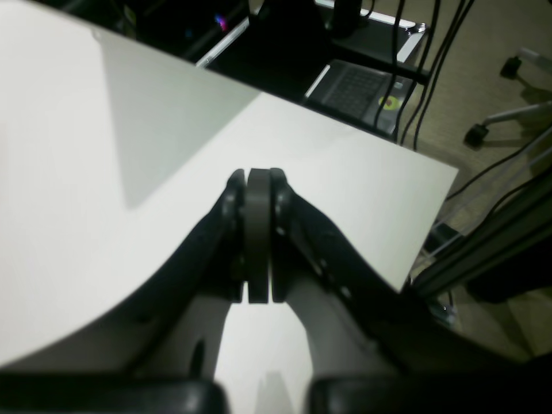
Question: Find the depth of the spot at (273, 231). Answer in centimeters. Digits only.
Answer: 9.2

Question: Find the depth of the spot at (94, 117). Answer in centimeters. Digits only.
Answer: 29.8

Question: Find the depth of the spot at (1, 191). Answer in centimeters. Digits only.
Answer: 26.5

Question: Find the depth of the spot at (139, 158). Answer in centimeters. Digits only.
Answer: 26.8

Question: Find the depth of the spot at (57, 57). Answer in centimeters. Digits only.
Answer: 34.8

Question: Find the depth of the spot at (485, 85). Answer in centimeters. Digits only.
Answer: 119.5

